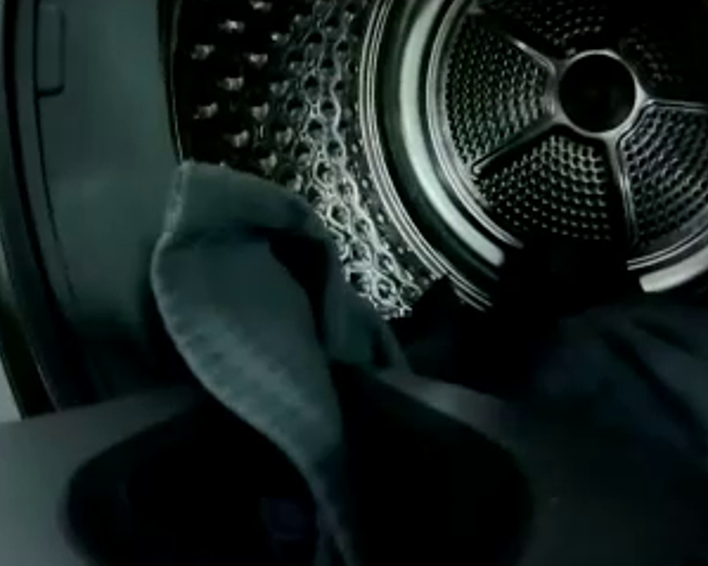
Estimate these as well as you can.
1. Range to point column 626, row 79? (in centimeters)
31.7 cm
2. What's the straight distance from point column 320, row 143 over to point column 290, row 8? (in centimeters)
15.8 cm
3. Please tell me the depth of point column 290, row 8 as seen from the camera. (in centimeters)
27.8 cm
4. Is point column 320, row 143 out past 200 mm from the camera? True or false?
True
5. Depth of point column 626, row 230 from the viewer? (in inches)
15.2 in
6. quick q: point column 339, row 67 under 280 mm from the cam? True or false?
False
